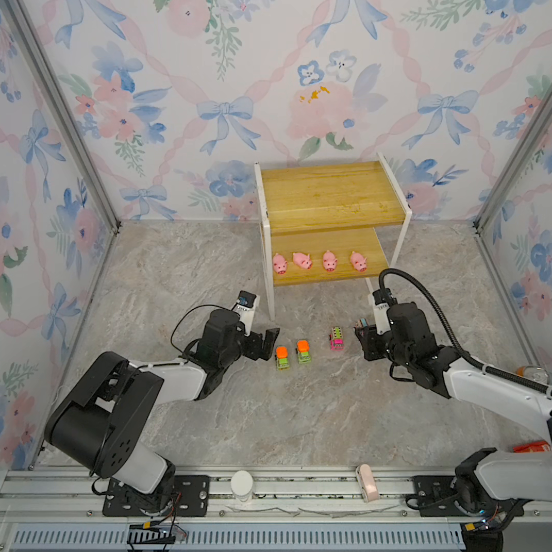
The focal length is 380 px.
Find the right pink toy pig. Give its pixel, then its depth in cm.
(358, 261), 89.8 cm
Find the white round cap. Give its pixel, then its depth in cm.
(242, 482), 70.6 cm
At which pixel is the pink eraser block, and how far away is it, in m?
(365, 471), 0.755 m
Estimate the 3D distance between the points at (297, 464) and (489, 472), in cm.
35.9
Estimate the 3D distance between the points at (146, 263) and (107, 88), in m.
0.47
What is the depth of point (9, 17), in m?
0.77
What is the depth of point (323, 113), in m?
0.98
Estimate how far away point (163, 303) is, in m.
1.04
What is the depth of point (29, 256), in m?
0.84
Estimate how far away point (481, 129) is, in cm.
101.3
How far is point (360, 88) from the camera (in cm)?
92.9
